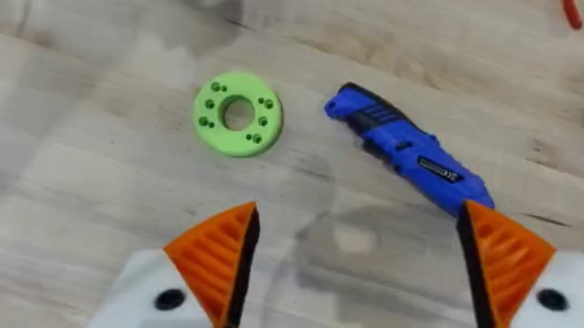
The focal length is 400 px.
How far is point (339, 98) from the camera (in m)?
0.409
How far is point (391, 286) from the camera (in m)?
0.434
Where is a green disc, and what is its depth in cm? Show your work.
Location: (235, 86)
Opposite edges: (193, 114), (281, 114)
Apparent span = 281 - 193 = 88 px
Physical span ≈ 8.9 cm
Depth = focal length · physical span / apparent span = 400 · 8.9 / 88 = 40.5 cm
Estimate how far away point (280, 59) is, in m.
0.441
